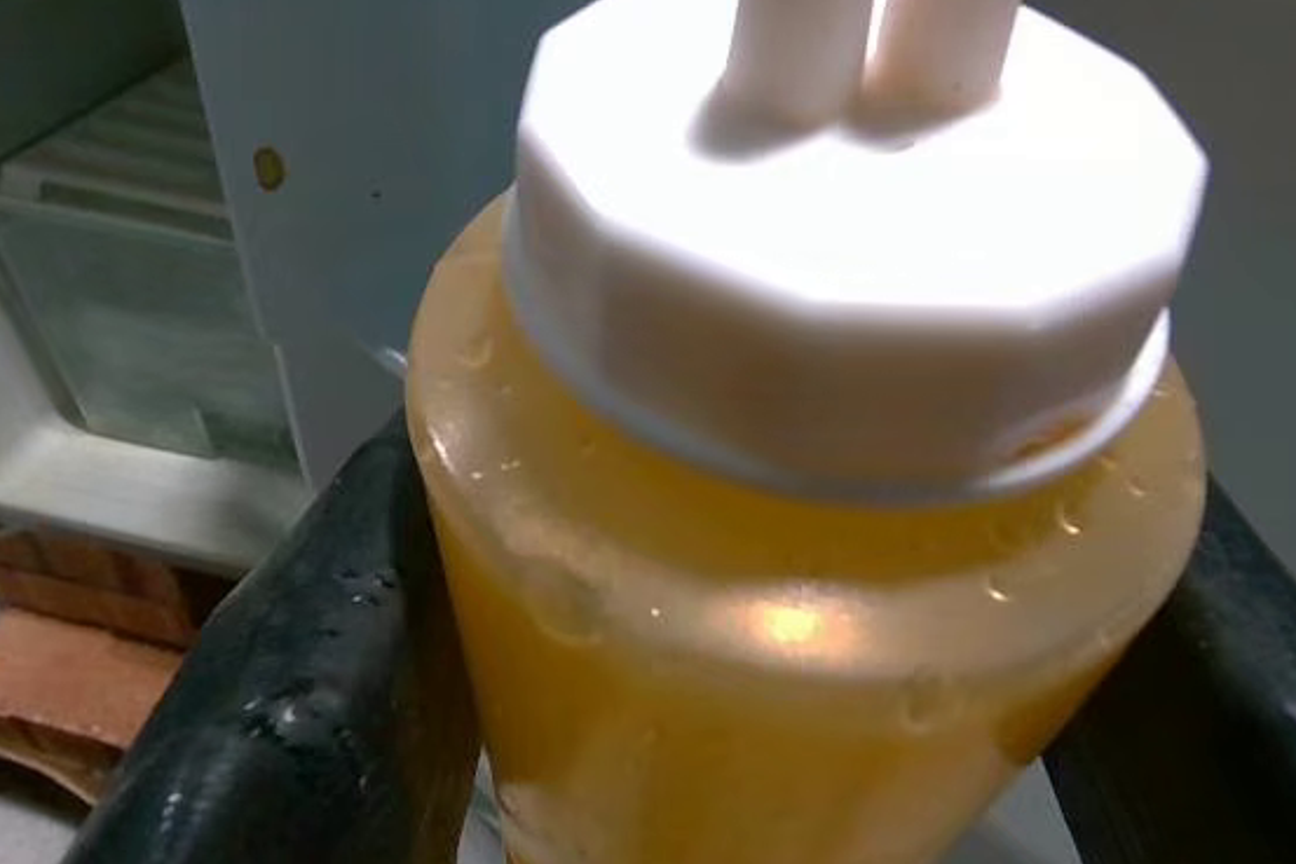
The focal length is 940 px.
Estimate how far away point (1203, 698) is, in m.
0.060
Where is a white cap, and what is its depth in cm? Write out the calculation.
Position in the image: (837, 310)
Opposite edges: (517, 190), (1173, 292)
Size in the image = √((1173 - 517)² + (292 - 190)²) = 664 px
Actual size ≈ 4.0 cm
Depth = focal length · actual size / size in the image = 940 · 4.0 / 664 = 5.7 cm
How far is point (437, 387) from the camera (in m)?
0.063
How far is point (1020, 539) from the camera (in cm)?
5.8
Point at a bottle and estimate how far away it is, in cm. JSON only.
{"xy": [727, 532], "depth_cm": 5.6}
